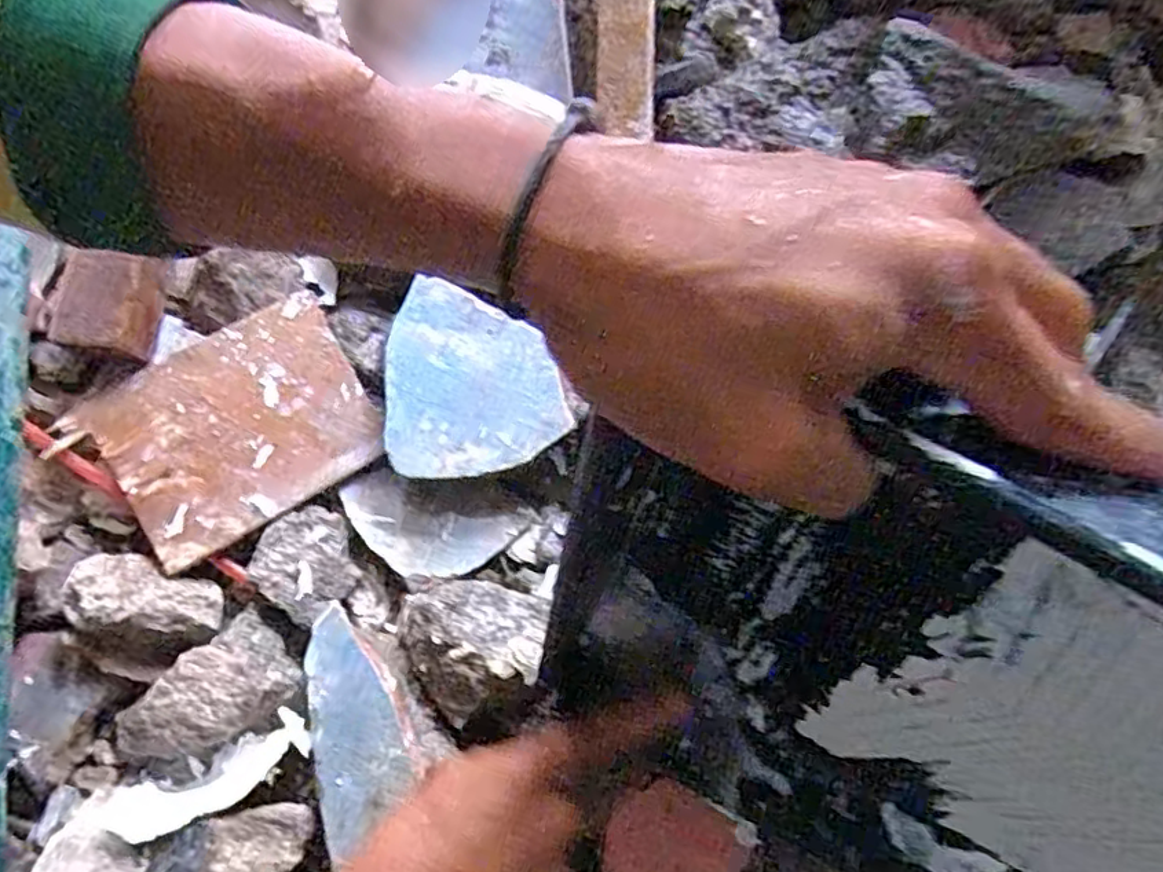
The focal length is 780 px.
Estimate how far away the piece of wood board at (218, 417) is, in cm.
45.7
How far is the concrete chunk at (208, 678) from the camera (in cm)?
42.6
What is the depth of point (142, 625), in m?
0.410
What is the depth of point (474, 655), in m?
0.393
